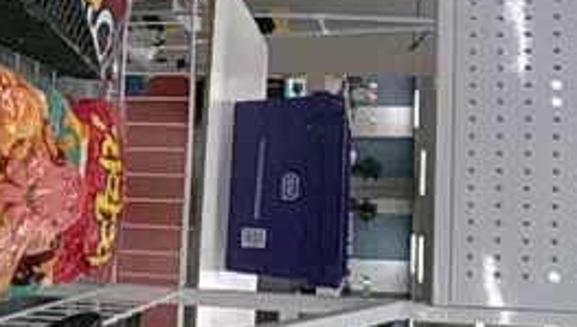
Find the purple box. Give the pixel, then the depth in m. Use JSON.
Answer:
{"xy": [288, 189], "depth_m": 1.322}

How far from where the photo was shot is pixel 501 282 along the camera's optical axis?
0.431 m

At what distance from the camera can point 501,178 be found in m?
0.442

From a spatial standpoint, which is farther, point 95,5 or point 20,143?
point 95,5

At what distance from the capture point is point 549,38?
0.451m

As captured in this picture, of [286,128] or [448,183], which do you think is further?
[286,128]

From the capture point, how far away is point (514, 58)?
454 mm

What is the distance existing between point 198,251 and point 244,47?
2.261 feet

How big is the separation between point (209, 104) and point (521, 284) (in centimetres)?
94.1

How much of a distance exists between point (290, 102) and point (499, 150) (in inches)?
37.55

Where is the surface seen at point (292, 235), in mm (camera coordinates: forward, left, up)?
(1293, -12, -199)

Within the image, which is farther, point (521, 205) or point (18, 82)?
point (521, 205)

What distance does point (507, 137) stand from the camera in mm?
446

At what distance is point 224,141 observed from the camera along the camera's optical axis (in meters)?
1.329

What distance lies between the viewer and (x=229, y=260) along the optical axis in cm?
132.6

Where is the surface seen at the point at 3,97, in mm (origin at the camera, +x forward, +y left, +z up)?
(298, 178, 41)

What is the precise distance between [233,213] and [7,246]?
105.7 cm

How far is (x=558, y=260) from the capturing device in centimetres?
42.5
